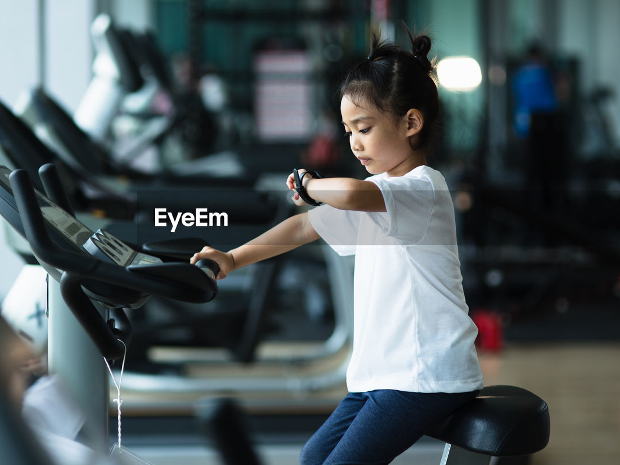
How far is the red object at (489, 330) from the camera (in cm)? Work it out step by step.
Opposite edges: (484, 309), (493, 352)
Physical size ≈ 23.3 cm
Apparent size = √((493 - 484)² + (352 - 309)²) = 44 px
Focal length ≈ 1790 px
Distance = focal length × physical size / apparent size = 1790 × 23.3 / 44 = 947.9 cm
